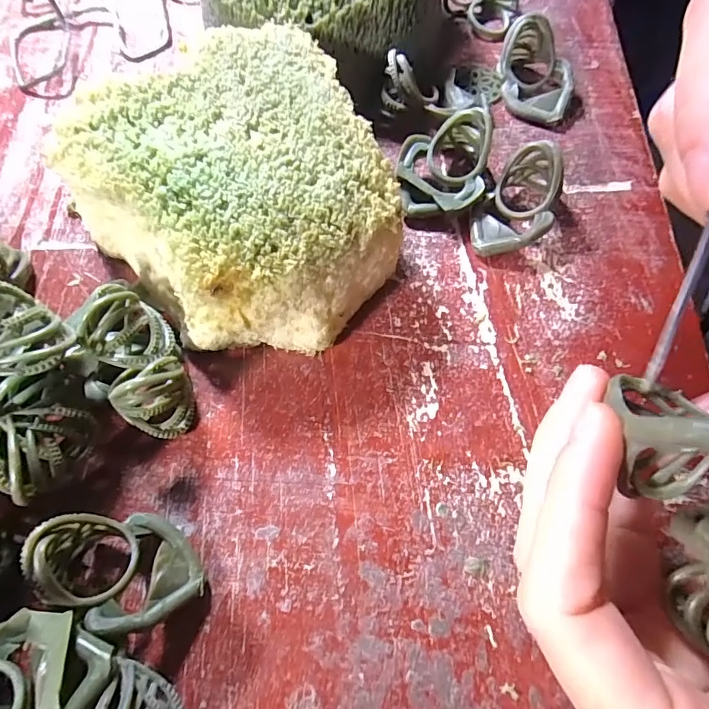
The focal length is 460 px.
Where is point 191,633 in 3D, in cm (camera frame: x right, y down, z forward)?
(-4.6, 7.9, 13.0)

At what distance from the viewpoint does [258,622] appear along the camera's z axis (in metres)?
0.131

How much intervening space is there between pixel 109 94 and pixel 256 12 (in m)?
0.067

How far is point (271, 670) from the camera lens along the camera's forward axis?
12.6cm

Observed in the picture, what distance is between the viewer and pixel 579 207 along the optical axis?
18.7cm

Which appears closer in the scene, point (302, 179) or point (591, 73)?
point (302, 179)

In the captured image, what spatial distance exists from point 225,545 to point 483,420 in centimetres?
9.1

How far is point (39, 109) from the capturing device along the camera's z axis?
21.0 centimetres

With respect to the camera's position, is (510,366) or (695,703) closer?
(695,703)

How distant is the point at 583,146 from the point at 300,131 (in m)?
0.130

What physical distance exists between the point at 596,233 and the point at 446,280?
65mm

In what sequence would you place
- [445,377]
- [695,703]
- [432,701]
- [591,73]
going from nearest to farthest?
[695,703], [432,701], [445,377], [591,73]

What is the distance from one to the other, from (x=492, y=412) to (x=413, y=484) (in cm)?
3.6

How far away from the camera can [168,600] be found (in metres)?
0.125

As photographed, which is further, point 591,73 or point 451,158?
point 591,73

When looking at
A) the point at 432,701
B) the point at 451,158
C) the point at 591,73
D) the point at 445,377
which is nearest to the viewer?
the point at 432,701

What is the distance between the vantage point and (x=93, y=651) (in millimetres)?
111

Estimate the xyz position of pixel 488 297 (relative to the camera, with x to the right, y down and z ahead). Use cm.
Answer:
(5.0, -2.1, 17.1)

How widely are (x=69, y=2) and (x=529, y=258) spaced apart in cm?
27.1

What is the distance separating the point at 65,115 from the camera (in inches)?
5.88

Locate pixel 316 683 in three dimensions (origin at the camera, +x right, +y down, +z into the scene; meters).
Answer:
(-0.010, 0.090, 0.125)

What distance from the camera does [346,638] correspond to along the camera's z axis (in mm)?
129

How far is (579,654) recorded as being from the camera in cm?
8.6
